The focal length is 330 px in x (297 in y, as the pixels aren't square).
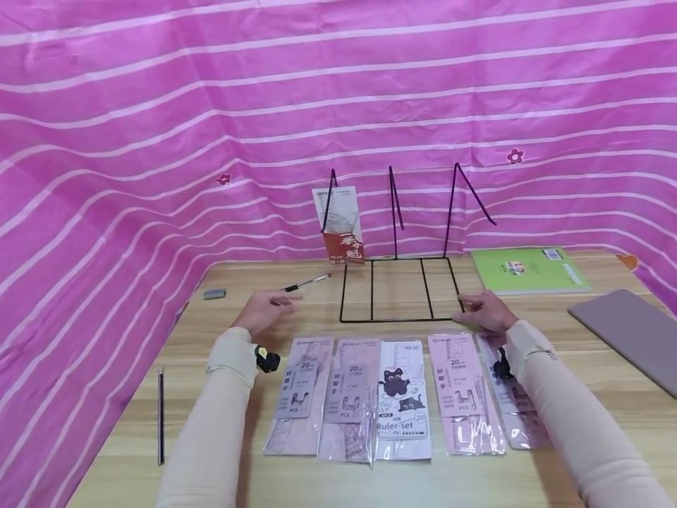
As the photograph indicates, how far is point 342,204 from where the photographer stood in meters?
0.64

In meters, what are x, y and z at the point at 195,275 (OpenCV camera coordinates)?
(-0.338, 0.056, 0.811)

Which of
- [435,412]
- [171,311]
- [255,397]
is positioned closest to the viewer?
[435,412]

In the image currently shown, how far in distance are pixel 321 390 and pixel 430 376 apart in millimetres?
186

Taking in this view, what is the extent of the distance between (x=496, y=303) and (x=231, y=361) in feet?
1.46

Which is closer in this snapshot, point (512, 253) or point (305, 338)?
point (305, 338)

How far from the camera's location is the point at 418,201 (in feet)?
2.30

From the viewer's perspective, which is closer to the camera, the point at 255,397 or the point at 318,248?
the point at 255,397

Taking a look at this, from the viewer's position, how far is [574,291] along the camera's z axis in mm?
651

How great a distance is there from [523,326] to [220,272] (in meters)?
0.68

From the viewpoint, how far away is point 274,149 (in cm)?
61.5

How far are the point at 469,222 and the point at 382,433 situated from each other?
0.48 meters

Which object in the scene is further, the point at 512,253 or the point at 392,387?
the point at 512,253

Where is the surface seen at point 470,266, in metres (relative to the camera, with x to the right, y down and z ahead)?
(0.316, 0.032, 0.758)

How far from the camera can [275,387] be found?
22.40 inches

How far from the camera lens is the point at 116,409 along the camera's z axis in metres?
0.56

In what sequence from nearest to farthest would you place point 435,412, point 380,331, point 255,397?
point 435,412
point 255,397
point 380,331

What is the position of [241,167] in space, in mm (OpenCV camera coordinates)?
(-202, -200, 707)

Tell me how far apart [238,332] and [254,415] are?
15.8 cm

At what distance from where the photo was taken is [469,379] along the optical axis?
0.53 meters

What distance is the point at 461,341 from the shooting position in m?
0.59

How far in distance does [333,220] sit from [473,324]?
35.7 centimetres

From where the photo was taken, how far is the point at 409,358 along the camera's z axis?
0.58 meters
